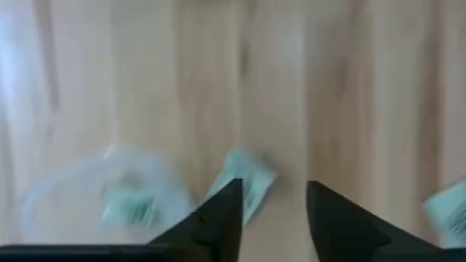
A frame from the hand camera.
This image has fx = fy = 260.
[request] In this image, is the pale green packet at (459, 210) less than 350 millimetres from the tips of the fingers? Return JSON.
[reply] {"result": true}
